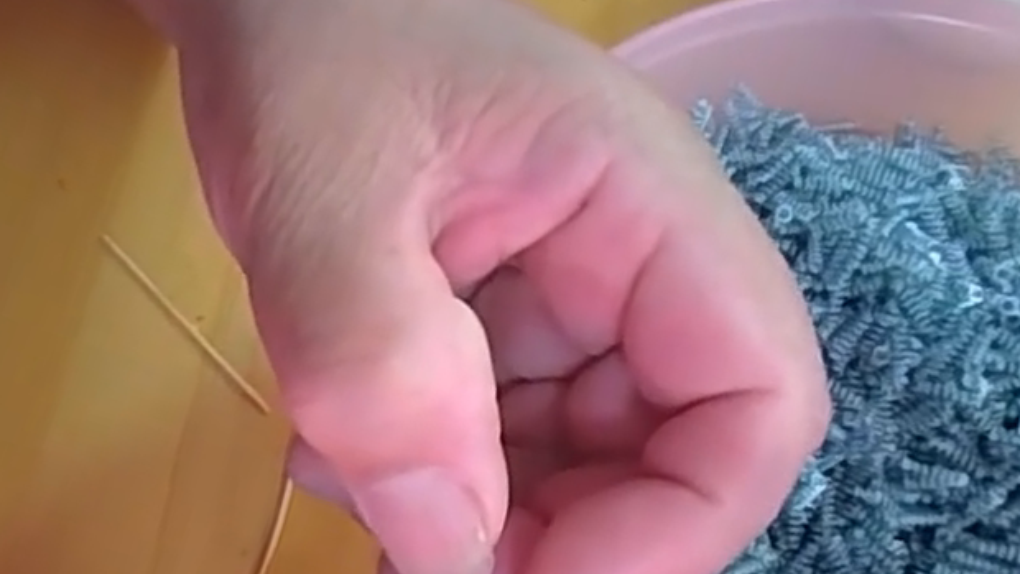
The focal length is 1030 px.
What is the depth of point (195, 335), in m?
0.244
